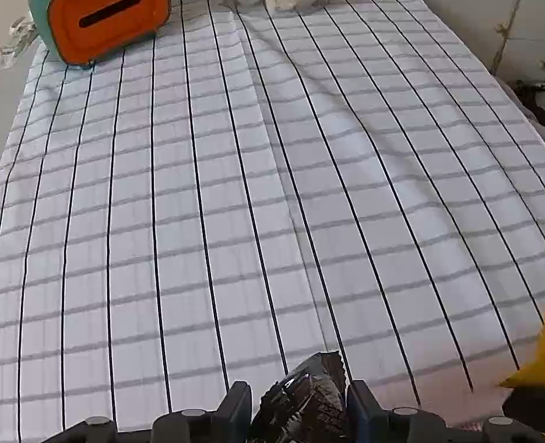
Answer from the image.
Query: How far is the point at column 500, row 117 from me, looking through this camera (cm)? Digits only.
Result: 49.1
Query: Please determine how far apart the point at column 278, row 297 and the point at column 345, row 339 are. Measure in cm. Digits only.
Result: 6.5
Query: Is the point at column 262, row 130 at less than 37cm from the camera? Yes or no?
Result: No.
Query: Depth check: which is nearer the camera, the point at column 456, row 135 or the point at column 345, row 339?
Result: point at column 345, row 339
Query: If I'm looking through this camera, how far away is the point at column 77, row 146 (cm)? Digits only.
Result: 48.8
